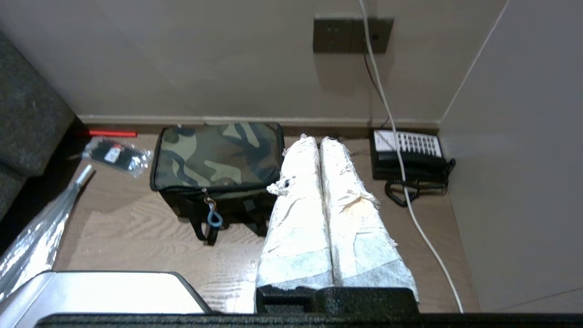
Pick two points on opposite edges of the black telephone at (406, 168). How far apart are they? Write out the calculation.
Physical size ≈ 23.2 cm
Opposite edges: (372, 168), (452, 168)
Size in the image = 452 − 372 = 80 px
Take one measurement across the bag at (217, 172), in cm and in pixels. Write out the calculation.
Physical size ≈ 29.8 cm
Opposite edges: (217, 125), (217, 234)
Size in the image = 234 − 125 = 109 px
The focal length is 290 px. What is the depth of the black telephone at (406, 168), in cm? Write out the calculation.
Depth = focal length × physical size ÷ size in the image = 290 × 23.2 ÷ 80 = 84.1 cm
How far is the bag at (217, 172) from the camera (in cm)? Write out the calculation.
Depth = focal length × physical size ÷ size in the image = 290 × 29.8 ÷ 109 = 79.3 cm
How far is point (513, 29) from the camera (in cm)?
59.4
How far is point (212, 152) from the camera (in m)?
0.739
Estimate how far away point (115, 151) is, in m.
0.968
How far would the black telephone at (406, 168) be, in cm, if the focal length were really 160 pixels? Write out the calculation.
Depth = focal length × physical size ÷ size in the image = 160 × 23.2 ÷ 80 = 46.4 cm
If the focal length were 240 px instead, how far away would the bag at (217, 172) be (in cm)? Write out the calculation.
Depth = focal length × physical size ÷ size in the image = 240 × 29.8 ÷ 109 = 65.6 cm
